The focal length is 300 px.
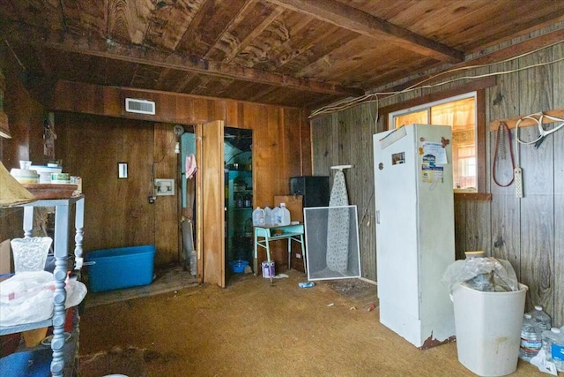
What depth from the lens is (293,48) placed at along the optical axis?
8.29 feet

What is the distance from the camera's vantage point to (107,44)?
2.37 meters

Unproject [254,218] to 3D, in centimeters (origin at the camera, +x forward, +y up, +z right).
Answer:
(401, -39, -37)

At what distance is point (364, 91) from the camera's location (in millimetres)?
3678

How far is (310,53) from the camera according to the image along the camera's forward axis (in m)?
2.63

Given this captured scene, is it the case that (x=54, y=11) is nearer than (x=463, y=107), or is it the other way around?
(x=54, y=11)

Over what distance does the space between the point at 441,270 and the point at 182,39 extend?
8.58 ft

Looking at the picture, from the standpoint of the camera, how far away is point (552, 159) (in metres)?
2.14

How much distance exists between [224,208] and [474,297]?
2605mm

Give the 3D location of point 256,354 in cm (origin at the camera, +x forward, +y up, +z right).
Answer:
(216, -117, -18)

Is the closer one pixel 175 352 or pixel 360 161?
pixel 175 352

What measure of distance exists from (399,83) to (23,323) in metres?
3.48

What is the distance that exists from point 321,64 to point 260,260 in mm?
2608

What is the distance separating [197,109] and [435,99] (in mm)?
2658

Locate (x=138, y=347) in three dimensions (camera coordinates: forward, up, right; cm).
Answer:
(228, -118, -107)

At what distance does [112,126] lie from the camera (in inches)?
165

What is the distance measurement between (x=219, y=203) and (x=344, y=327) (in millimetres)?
1936

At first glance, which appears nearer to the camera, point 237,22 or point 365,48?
point 237,22

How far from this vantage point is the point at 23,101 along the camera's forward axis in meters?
2.41

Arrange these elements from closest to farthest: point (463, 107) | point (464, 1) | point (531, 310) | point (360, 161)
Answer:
1. point (464, 1)
2. point (531, 310)
3. point (463, 107)
4. point (360, 161)

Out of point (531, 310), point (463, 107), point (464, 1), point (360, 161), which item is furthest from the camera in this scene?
point (360, 161)

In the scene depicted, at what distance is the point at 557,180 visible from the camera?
2117 millimetres

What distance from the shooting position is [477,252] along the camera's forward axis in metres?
2.15
